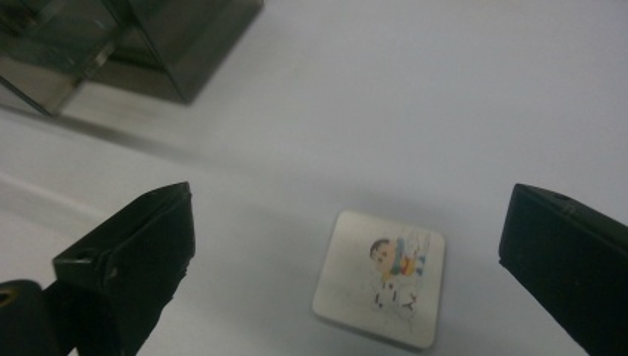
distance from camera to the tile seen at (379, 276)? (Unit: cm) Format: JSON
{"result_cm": 16.3}
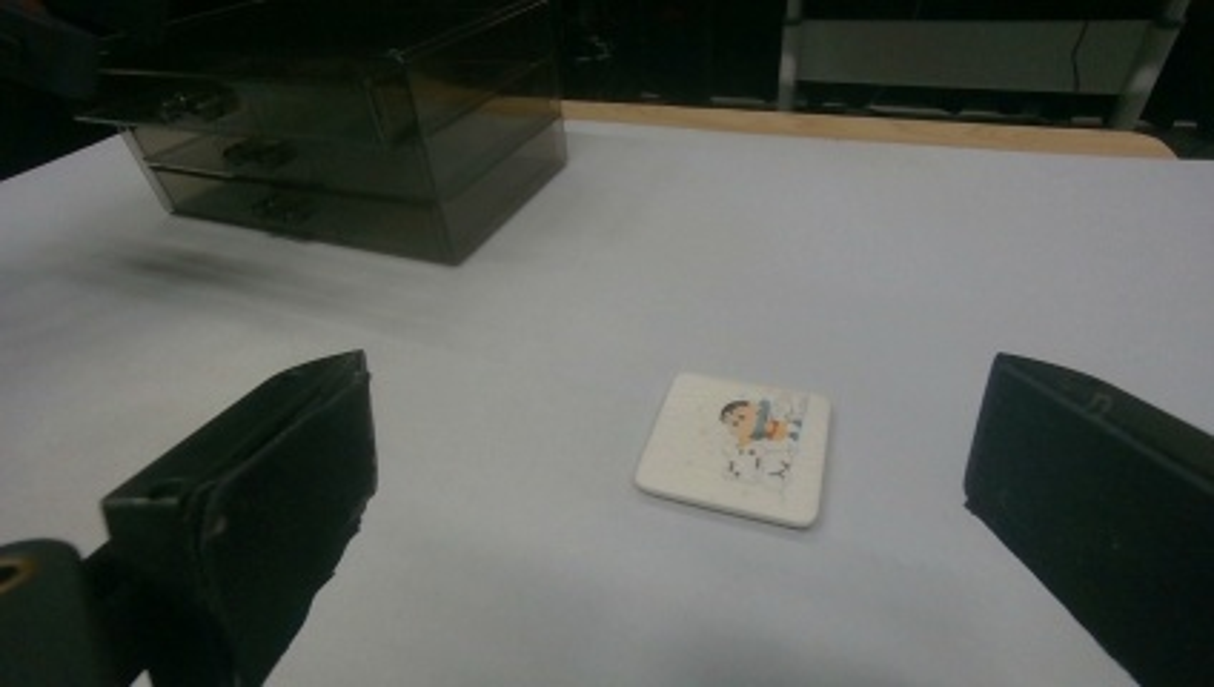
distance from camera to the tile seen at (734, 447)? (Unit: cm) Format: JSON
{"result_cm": 21.1}
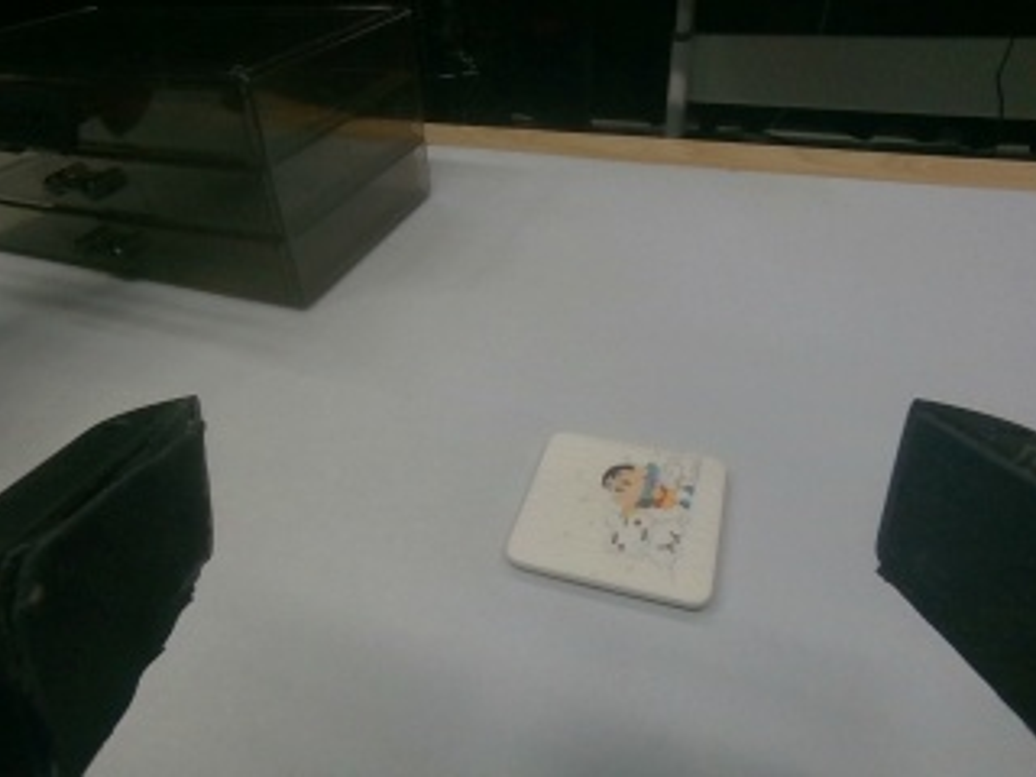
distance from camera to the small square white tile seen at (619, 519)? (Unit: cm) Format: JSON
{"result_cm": 21.1}
